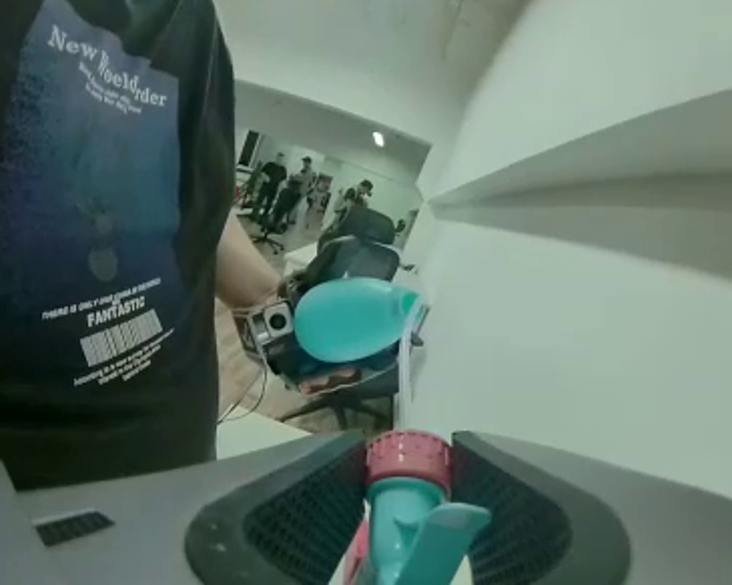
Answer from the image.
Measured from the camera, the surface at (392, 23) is 256.7 cm away.
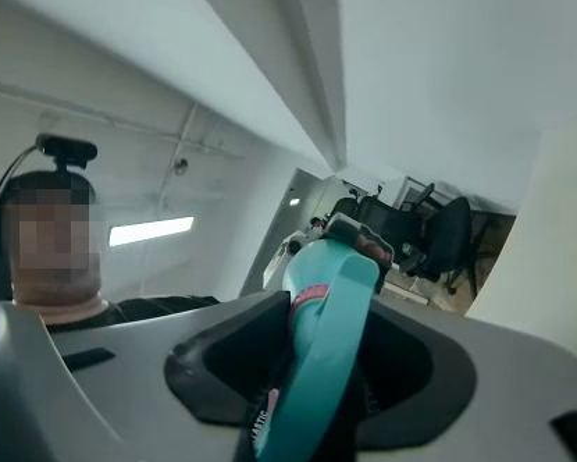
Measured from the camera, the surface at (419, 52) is 29.1 cm away.
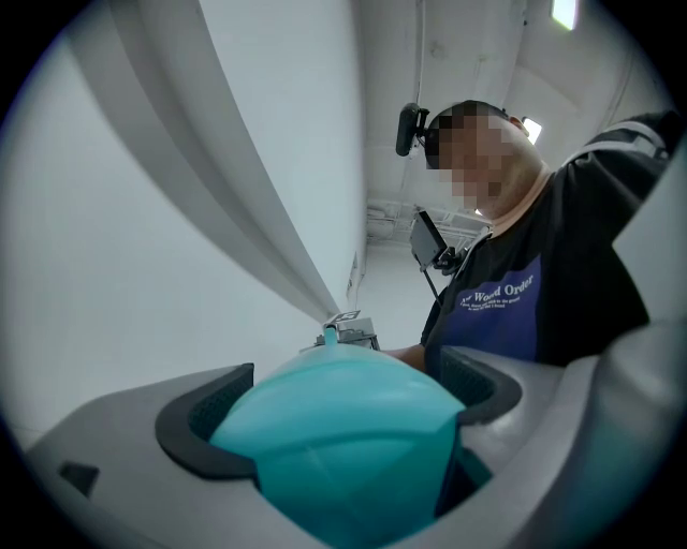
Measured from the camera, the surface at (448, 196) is 190.0 cm away.
